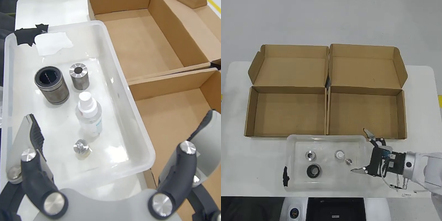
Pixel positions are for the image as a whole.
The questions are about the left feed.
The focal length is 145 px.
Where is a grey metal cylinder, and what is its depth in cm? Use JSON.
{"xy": [79, 75], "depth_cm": 29.7}
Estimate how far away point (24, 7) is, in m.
0.461
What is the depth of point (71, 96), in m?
0.332
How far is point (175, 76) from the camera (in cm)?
28.5
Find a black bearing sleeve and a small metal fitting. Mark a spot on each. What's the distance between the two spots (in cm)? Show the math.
Black bearing sleeve: at (52, 84), depth ≈ 26.3 cm
Small metal fitting: at (82, 148), depth ≈ 25.7 cm
Difference across the image ≈ 12.8 cm
Depth difference = 26.3 - 25.7 = 0.6 cm
Distance = √(difference across the image² + depth difference²) = √(12.8² + 0.6²) = 12.8 cm
